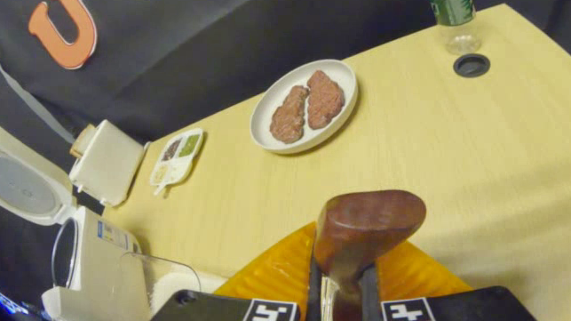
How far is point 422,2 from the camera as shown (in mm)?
449

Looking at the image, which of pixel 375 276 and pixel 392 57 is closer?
pixel 375 276

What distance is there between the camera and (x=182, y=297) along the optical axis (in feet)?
0.266

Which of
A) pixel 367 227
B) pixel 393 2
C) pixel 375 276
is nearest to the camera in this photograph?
pixel 367 227

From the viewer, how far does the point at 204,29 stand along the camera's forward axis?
1.903 ft

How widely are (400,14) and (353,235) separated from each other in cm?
58.4

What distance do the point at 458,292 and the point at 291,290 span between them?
0.196 feet

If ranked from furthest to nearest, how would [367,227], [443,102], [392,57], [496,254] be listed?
[392,57] → [443,102] → [496,254] → [367,227]

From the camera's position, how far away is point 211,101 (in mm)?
741

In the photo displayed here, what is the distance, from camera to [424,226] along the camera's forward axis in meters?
0.244

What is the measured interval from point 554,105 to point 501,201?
0.141m

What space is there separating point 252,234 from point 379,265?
0.963 ft

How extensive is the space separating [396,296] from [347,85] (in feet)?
1.289

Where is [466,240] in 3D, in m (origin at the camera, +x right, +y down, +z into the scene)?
(0.154, 0.089, 0.209)

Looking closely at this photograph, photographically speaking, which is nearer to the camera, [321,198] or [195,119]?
[321,198]

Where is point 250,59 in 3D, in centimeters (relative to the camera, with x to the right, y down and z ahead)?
(-8.7, -26.2, 62.6)

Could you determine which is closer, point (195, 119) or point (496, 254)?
point (496, 254)

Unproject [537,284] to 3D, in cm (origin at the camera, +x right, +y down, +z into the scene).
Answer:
(18.9, 13.0, 14.1)

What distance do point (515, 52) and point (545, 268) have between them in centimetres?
31.3

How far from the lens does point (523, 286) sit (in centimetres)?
14.9

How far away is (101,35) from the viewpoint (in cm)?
60.6

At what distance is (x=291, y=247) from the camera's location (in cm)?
12.6

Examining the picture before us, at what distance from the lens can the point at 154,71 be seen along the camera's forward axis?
685mm
